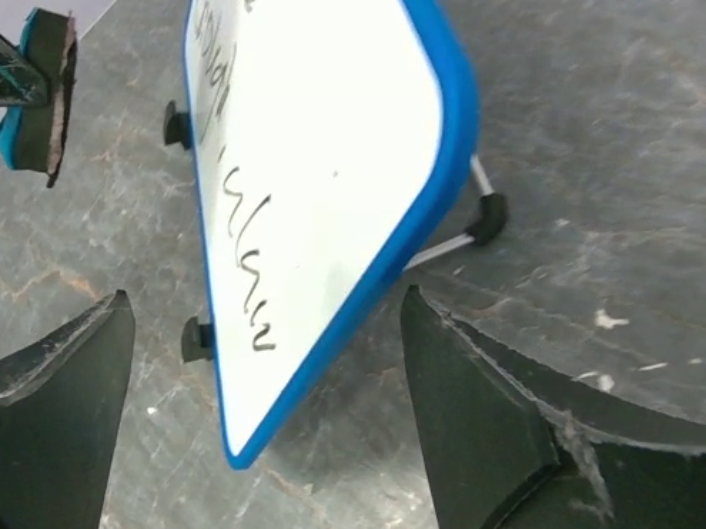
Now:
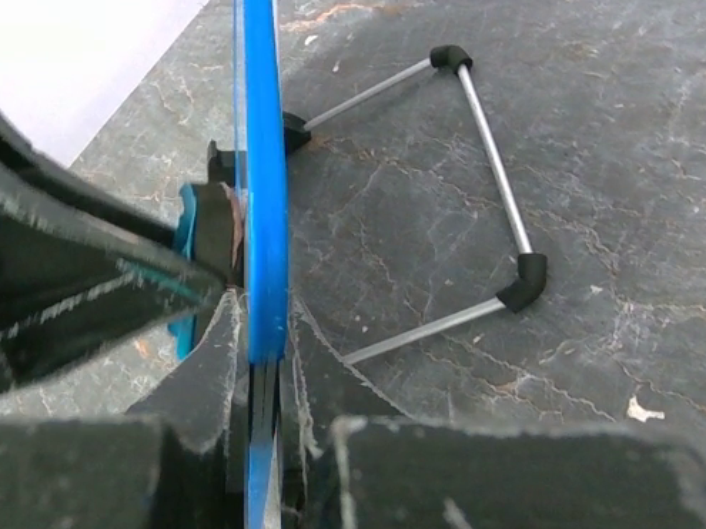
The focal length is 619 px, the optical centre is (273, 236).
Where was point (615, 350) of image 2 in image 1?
[582, 271]
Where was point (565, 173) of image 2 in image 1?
[528, 125]
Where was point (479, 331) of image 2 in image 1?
[459, 264]
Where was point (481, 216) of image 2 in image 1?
hidden
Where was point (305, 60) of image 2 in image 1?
hidden
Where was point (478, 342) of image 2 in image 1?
[459, 274]
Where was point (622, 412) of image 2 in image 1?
[592, 322]
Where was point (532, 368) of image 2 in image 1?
[510, 292]
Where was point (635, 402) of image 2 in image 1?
[603, 313]
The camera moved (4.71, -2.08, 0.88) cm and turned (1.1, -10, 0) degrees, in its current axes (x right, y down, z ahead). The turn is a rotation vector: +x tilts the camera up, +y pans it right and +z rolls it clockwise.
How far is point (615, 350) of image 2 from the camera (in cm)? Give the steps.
Same point in image 1: (582, 271)
Lens distortion: small
With the camera's turn undone = (582, 271) rotated by (-1.1, 10, 0) degrees = (732, 288)
Shift in x = 732 − 615 = 117 px
Pixels from centre = 732 − 273 = 459 px
Depth = (focal length × move right − pixels from centre × move ahead) ÷ shift = (619 × 4.71 − 459 × 0.88) ÷ 117 = (2915.49 − 403.92) ÷ 117 = 2511.57 ÷ 117 = 21.5 cm
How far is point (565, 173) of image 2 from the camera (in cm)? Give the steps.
Same point in image 1: (528, 125)
Lens distortion: small
With the camera's turn undone = (528, 125) rotated by (-1.1, 10, 0) degrees = (664, 127)
Shift in x = 664 − 565 = 99 px
Pixels from centre = 664 − 273 = 391 px
Depth = (focal length × move right − pixels from centre × move ahead) ÷ shift = (619 × 4.71 − 391 × 0.88) ÷ 99 = (2915.49 − 344.08) ÷ 99 = 2571.41 ÷ 99 = 26.0 cm
